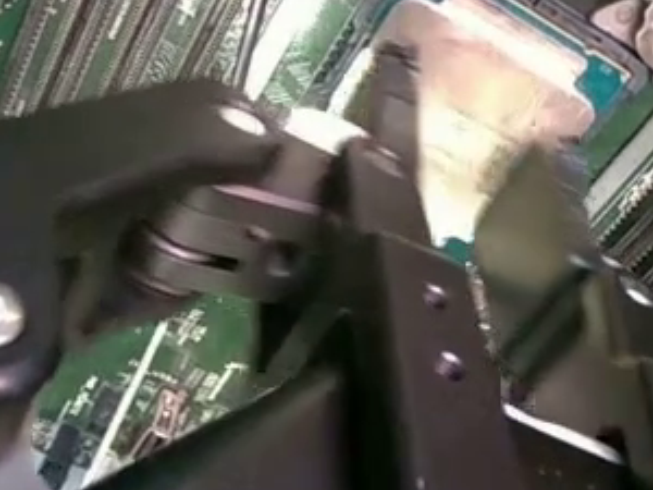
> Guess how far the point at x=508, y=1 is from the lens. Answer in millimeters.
146mm
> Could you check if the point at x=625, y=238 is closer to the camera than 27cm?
yes
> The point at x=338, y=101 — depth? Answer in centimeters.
15.8cm
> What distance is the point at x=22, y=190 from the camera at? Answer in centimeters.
8.1cm
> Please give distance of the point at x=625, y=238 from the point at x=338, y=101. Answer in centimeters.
6.7cm
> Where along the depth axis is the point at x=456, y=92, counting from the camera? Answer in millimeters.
153mm
